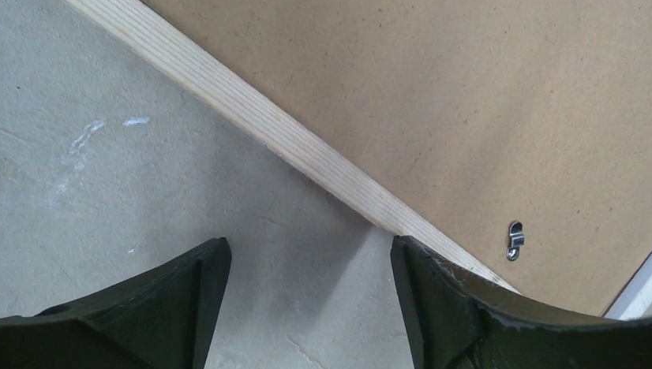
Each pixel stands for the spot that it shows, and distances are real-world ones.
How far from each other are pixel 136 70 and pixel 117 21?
0.90 inches

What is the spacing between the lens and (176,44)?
0.378 feet

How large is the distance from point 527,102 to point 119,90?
0.180m

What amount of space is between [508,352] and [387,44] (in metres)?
0.120

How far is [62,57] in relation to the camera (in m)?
0.124

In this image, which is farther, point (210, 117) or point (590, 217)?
point (590, 217)

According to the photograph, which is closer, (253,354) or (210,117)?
(210,117)

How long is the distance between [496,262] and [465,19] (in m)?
0.121

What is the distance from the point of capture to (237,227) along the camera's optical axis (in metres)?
0.151

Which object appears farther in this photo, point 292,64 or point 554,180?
point 554,180

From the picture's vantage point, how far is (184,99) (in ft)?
0.447

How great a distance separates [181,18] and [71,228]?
93mm

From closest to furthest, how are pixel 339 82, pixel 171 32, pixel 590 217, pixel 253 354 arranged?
pixel 171 32 → pixel 339 82 → pixel 253 354 → pixel 590 217

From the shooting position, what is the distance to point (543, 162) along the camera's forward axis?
172 mm

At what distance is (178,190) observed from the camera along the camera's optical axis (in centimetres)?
14.2

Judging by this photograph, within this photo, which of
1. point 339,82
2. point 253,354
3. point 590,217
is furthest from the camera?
point 590,217

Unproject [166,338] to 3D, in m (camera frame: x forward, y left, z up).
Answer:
(0.091, 0.043, -0.042)

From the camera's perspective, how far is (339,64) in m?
0.138

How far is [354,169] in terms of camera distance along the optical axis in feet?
0.461

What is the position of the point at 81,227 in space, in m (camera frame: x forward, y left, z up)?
(0.136, 0.099, -0.017)

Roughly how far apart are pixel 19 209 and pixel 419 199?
0.164 metres

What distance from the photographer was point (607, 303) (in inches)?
8.06

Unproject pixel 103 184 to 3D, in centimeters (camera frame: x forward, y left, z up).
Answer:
(13.5, 8.9, 0.0)
